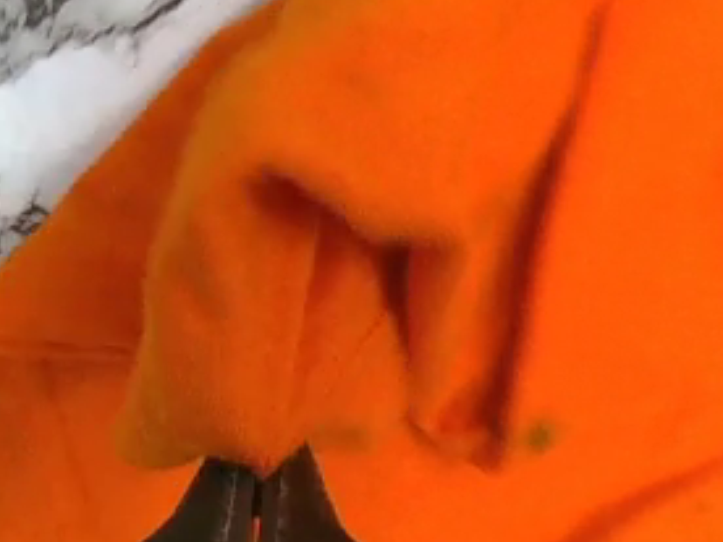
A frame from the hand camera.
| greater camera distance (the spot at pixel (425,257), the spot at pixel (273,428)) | The spot at pixel (425,257) |
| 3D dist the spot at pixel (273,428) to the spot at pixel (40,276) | 0.070 metres |
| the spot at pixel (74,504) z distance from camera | 0.191 metres |
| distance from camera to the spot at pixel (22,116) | 0.182 metres |
